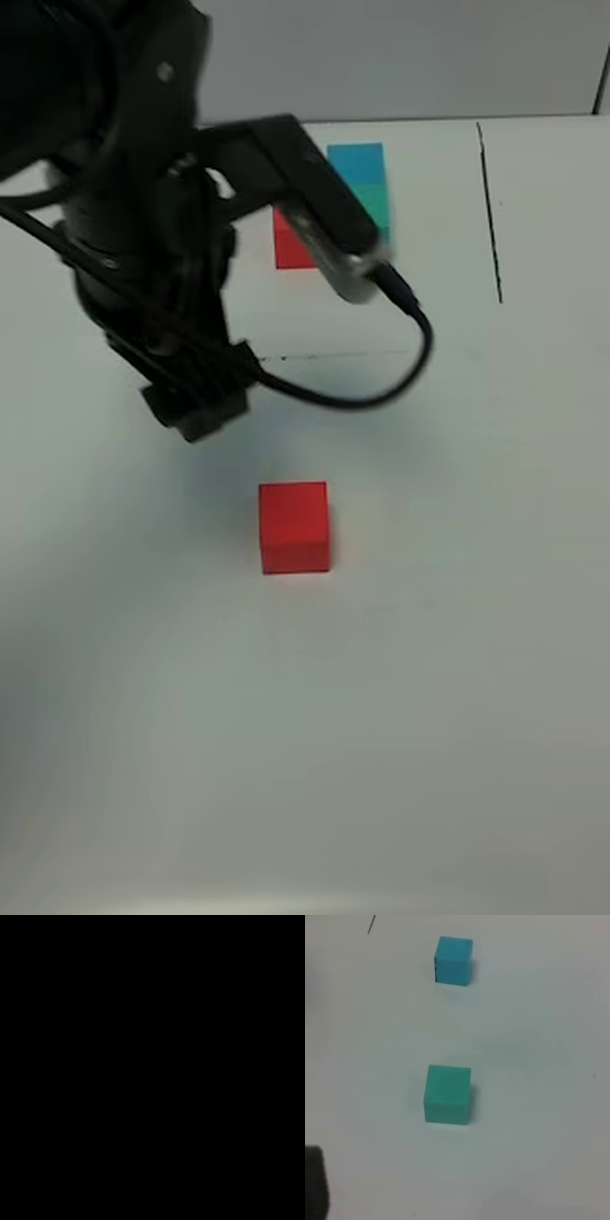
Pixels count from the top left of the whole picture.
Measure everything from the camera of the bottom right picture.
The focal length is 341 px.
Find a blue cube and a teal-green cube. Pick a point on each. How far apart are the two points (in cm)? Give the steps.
Blue cube: pixel (454, 959), depth ≈ 33.7 cm
Teal-green cube: pixel (447, 1093), depth ≈ 24.6 cm
Offset in the image plane ≈ 11.9 cm
Depth offset = 33.7 − 24.6 = 9.1 cm
Total distance = √(offset in the image plane² + depth offset²) = √(11.9² + 9.1²) = 15.0 cm
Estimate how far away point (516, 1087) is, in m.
0.275
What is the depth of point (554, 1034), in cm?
31.3
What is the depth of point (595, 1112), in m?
0.263
